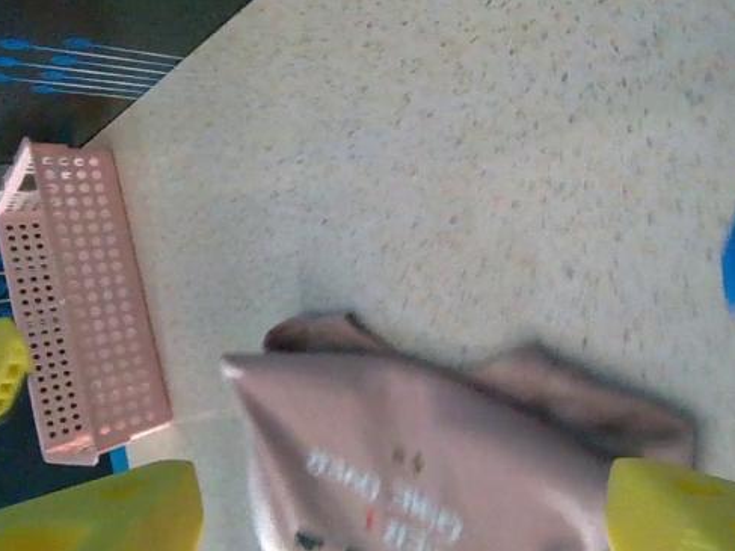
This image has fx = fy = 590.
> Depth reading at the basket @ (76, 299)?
~60.0 centimeters
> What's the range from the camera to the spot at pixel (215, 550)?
~60.6 centimeters
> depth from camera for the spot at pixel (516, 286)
~28.5 centimeters
